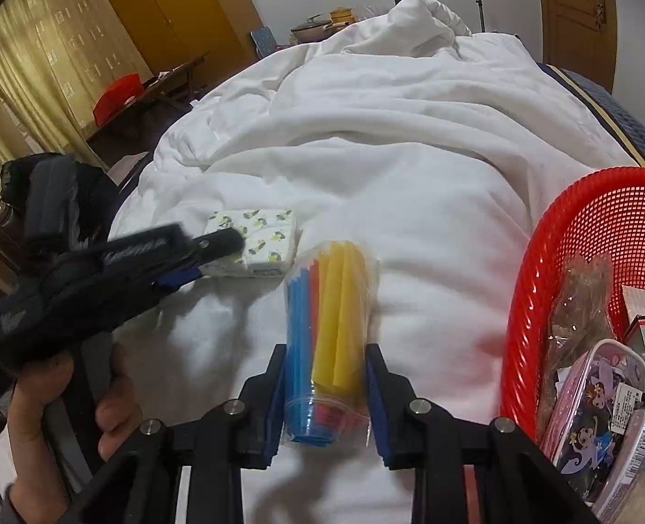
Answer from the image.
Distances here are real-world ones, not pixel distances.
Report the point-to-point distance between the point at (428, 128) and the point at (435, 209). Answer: roughly 0.114 metres
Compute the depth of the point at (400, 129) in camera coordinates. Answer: roughly 0.245 metres
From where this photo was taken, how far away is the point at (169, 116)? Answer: roughly 1.530 metres
